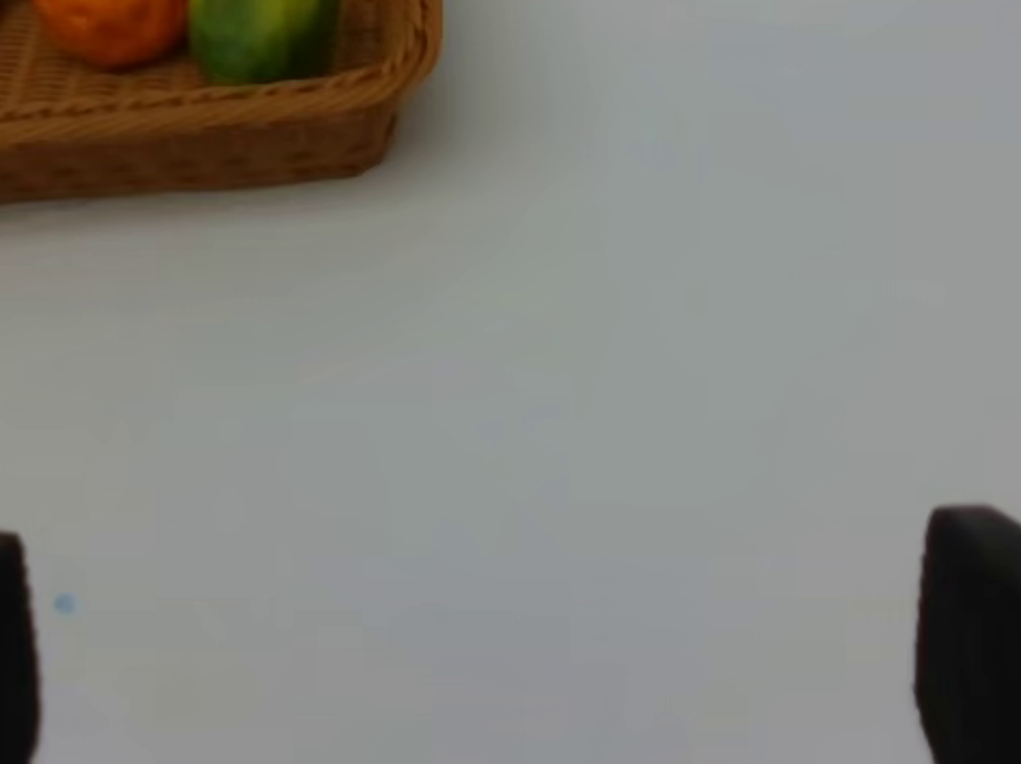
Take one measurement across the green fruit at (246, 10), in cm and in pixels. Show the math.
Actual span ≈ 6.3 cm
Opposite edges: (191, 10), (339, 10)
Span in the image = 339 - 191 = 148 px
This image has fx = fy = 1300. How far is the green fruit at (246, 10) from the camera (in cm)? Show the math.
Distance = focal length * actual span / span in the image = 1300 * 6.3 / 148 = 55.3 cm
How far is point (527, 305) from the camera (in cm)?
50.1
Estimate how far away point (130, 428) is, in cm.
47.7
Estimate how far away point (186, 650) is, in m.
0.41
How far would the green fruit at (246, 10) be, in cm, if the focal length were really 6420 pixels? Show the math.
Distance = focal length * actual span / span in the image = 6420 * 6.3 / 148 = 273.3 cm
